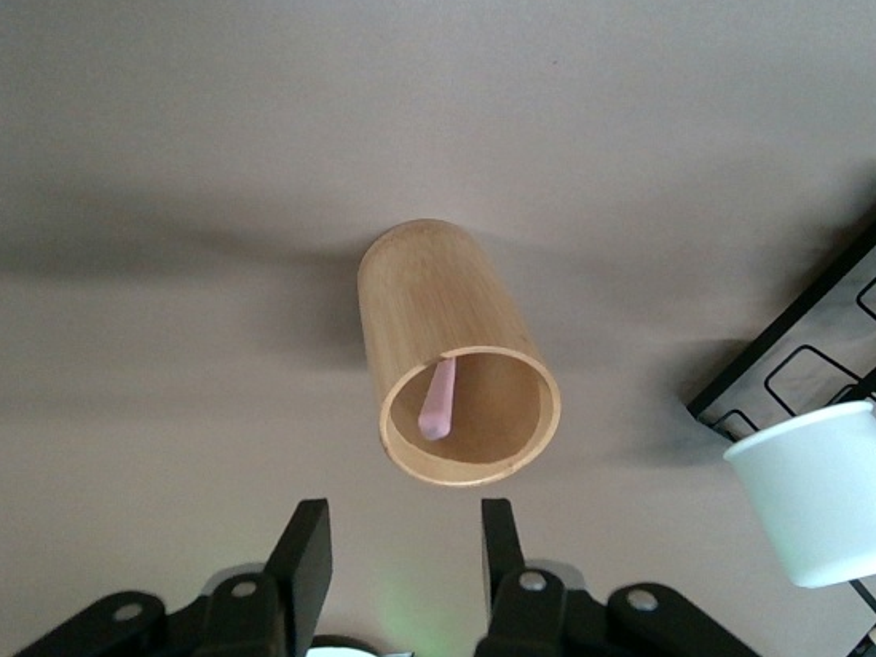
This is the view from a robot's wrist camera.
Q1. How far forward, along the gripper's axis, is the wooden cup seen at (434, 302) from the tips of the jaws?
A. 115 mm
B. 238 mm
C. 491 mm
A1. A

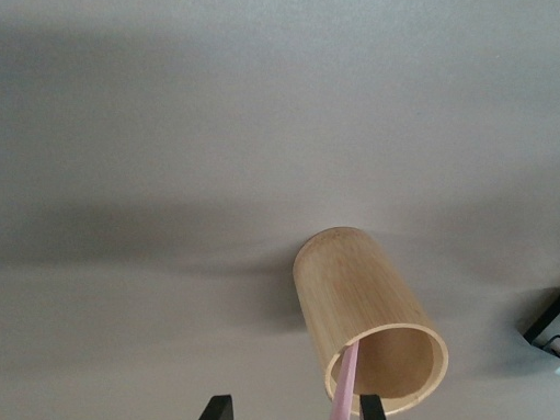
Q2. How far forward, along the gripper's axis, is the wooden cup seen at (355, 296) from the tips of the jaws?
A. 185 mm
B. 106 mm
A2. B

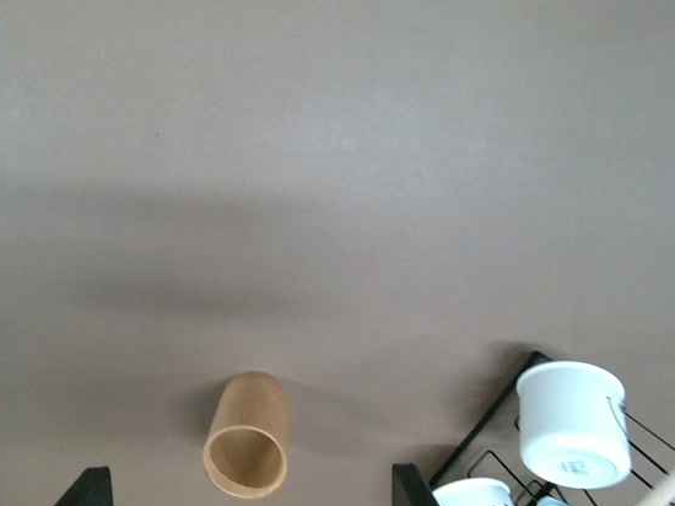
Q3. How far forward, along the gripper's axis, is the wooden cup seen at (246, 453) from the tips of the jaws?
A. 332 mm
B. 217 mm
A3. A

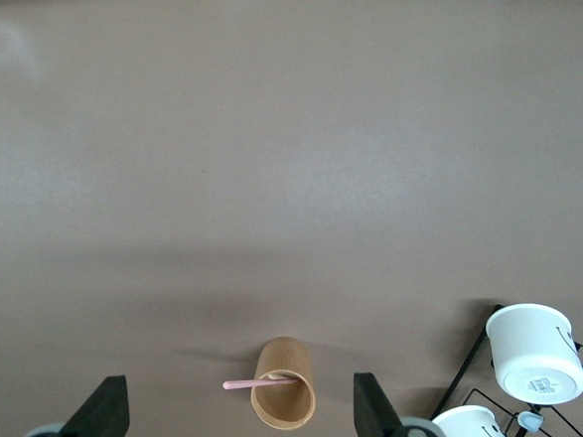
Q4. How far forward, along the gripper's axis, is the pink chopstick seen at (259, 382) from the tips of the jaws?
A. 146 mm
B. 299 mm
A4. B

